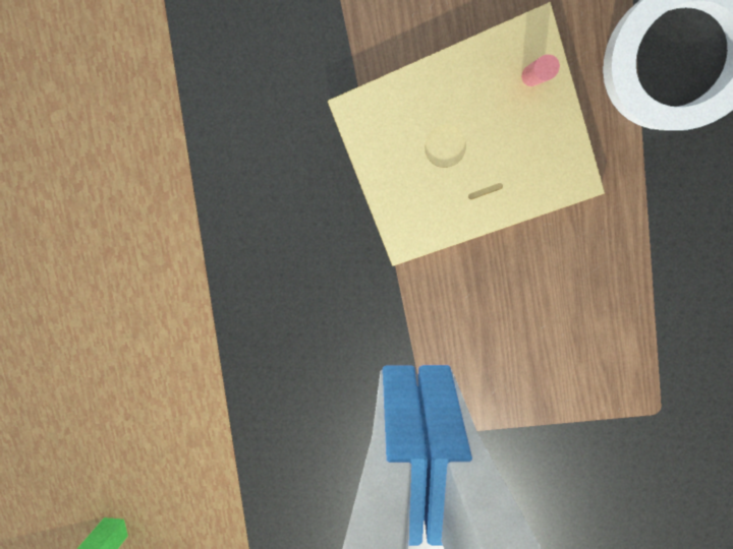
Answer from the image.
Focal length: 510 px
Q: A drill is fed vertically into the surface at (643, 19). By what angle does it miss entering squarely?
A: Approximately 0°
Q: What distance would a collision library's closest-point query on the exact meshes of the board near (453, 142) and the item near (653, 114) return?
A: Approximately 0.026m
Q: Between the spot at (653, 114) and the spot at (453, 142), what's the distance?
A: Approximately 0.159m
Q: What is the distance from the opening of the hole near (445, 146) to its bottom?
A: Approximately 0.004m
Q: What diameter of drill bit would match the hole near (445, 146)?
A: Approximately 0.037m
